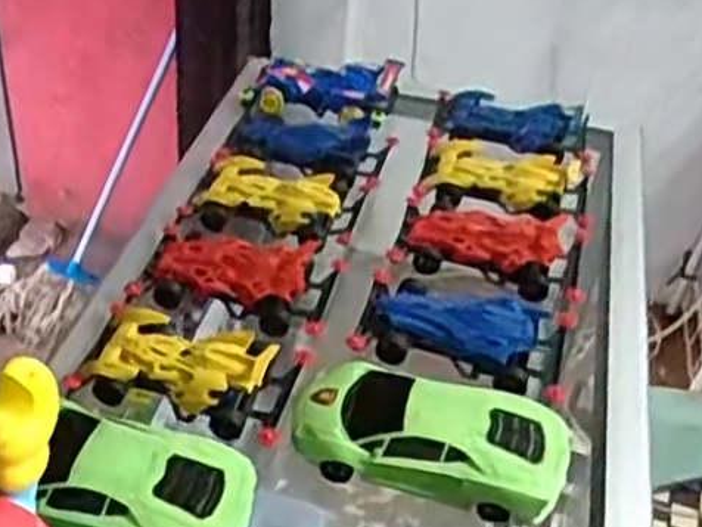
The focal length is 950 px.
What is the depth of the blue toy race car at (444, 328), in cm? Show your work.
Endpoints: (364, 305), (562, 350)
True size ≈ 14.3 cm
Size in the image = sqrt((562 - 364)^2 + (350 - 305)^2) = 203 px
Distance from the camera = focal length * true size / size in the image = 950 * 14.3 / 203 = 66.9 cm
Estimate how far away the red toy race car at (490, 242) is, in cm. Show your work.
Endpoints: (406, 213), (585, 238)
True size ≈ 14.2 cm
Size in the image = sqrt((585 - 406)^2 + (238 - 213)^2) = 181 px
Distance from the camera = focal length * true size / size in the image = 950 * 14.2 / 181 = 74.5 cm
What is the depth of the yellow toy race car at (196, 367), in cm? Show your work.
Endpoints: (64, 377), (276, 440)
True size ≈ 14.5 cm
Size in the image = sqrt((276 - 64)^2 + (440 - 377)^2) = 221 px
Distance from the camera = focal length * true size / size in the image = 950 * 14.5 / 221 = 62.3 cm
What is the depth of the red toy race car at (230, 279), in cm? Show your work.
Endpoints: (126, 287), (328, 296)
True size ≈ 14.9 cm
Size in the image = sqrt((328 - 126)^2 + (296 - 287)^2) = 202 px
Distance from the camera = focal length * true size / size in the image = 950 * 14.9 / 202 = 70.1 cm
